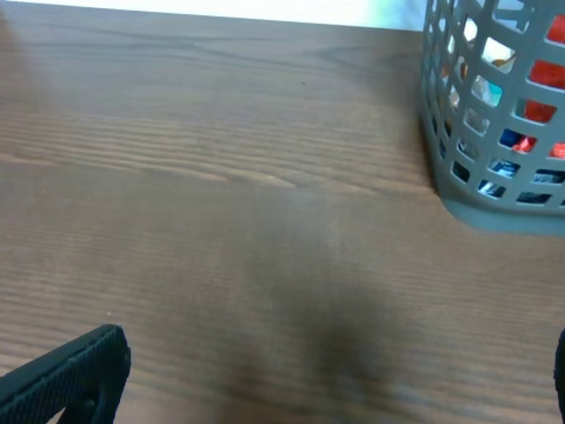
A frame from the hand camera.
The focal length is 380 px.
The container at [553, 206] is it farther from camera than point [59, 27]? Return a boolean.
False

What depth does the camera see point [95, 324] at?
0.256m.

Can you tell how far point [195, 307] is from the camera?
0.263m.

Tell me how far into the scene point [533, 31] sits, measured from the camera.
0.177m.

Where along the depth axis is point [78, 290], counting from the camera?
0.273m.

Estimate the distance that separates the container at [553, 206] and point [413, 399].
0.172m.

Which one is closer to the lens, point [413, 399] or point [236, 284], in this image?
Point [413, 399].

